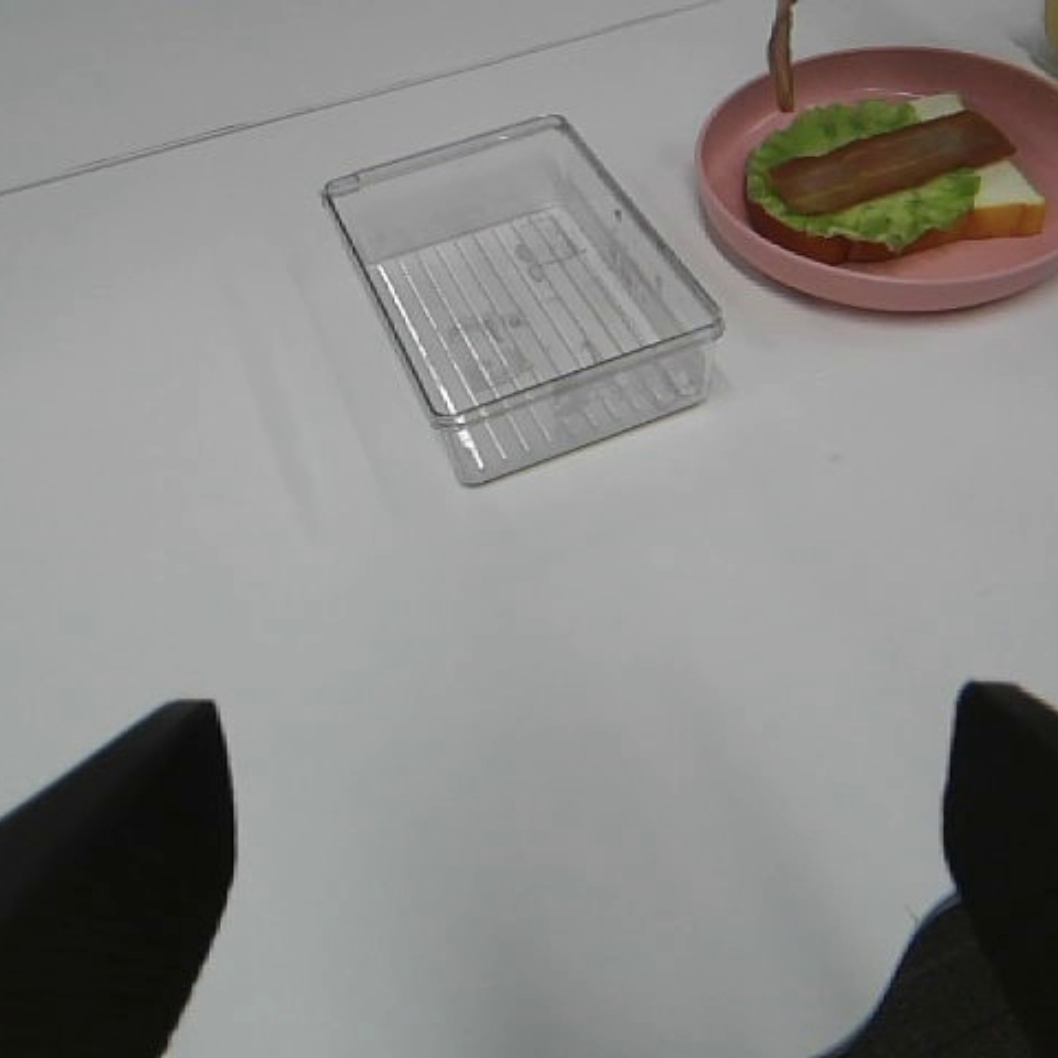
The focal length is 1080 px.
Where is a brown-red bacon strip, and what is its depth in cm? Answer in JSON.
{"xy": [862, 170], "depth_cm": 55.4}
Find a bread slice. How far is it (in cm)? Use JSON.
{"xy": [1010, 208], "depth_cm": 54.3}
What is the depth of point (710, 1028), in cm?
33.0
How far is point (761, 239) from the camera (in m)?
0.534
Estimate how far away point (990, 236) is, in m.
0.554
